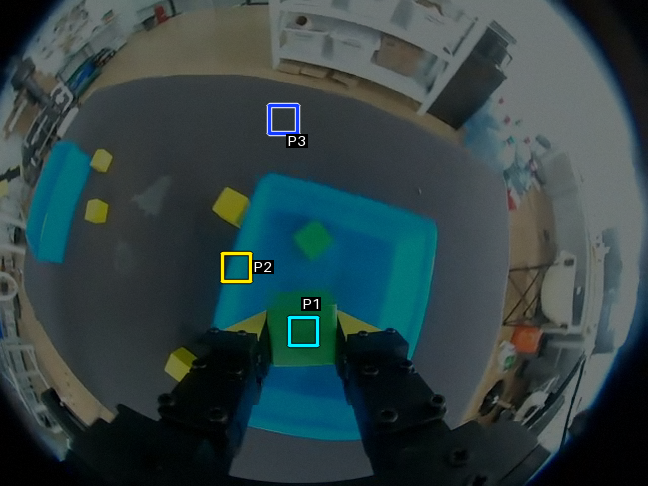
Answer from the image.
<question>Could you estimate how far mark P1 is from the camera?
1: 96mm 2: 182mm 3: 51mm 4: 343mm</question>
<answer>1</answer>
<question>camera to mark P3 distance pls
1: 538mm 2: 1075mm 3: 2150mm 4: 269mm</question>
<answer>4</answer>
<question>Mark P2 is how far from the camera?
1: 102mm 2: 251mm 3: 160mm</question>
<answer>3</answer>
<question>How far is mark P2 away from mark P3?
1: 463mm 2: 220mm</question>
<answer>2</answer>
